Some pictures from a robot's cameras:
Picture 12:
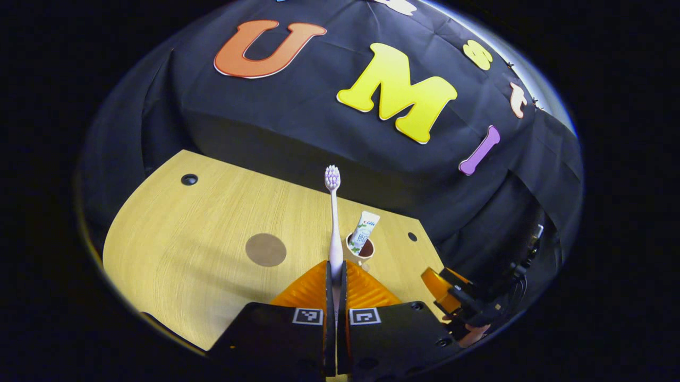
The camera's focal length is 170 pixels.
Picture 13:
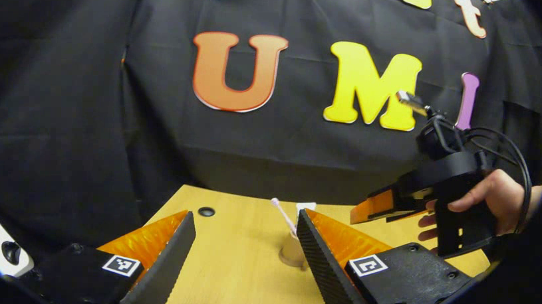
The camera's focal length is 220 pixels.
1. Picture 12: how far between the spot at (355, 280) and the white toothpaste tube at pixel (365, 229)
around 23.5 centimeters
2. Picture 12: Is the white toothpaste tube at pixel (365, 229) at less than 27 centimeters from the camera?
no
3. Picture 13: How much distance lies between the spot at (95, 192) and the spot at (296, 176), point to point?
around 70.8 centimeters
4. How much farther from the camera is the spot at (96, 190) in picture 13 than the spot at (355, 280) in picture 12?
44.0 centimeters
